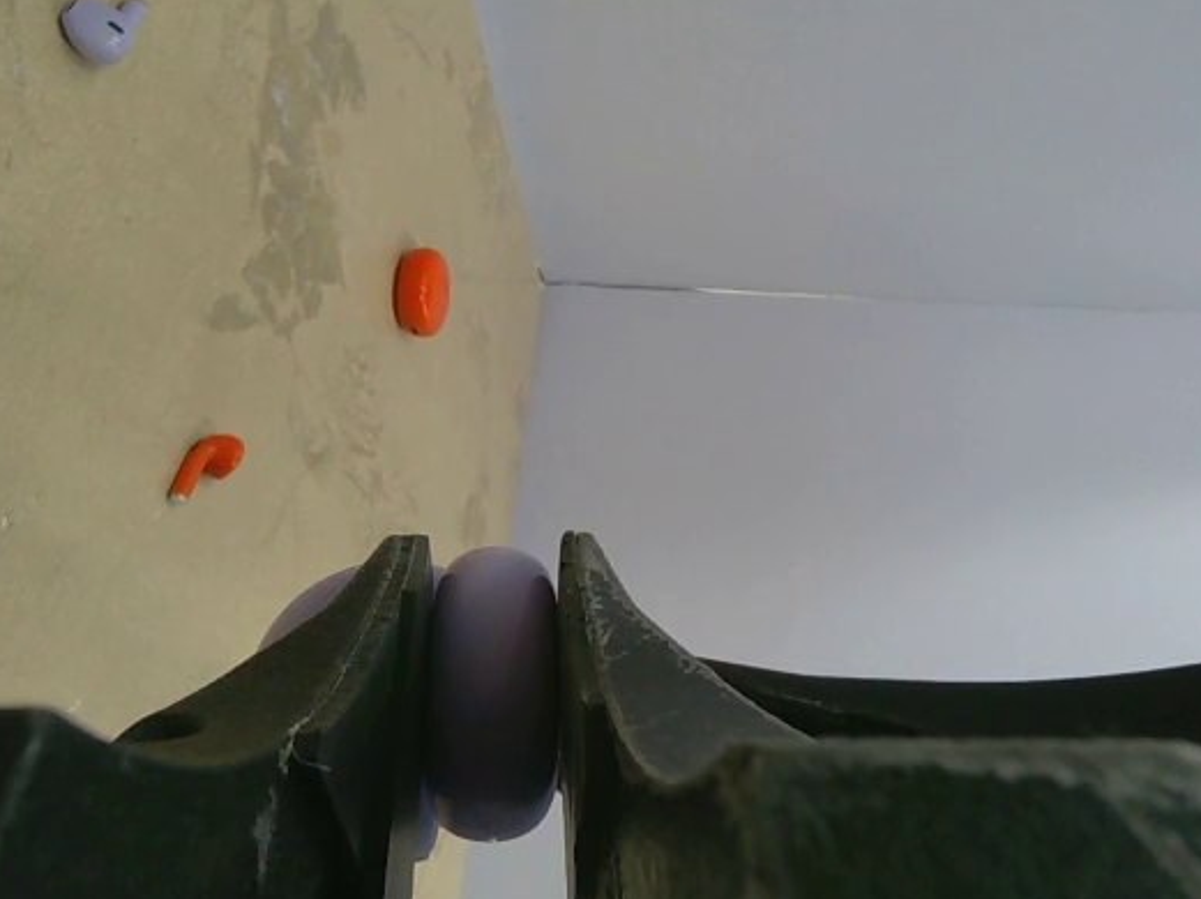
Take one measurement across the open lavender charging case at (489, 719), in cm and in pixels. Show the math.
Physical size ≈ 3.9 cm
Opposite edges: (487, 839), (494, 546)
Apparent size = √((494 - 487)² + (839 - 546)²) = 293 px
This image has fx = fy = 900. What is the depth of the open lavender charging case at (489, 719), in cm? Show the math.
Depth = focal length · physical size / apparent size = 900 · 3.9 / 293 = 12.0 cm
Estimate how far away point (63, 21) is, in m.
0.22
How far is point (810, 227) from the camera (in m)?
0.85
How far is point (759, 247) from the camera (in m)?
0.89
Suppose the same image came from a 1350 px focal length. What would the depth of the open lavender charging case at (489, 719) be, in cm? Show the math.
Depth = focal length · physical size / apparent size = 1350 · 3.9 / 293 = 18.0 cm
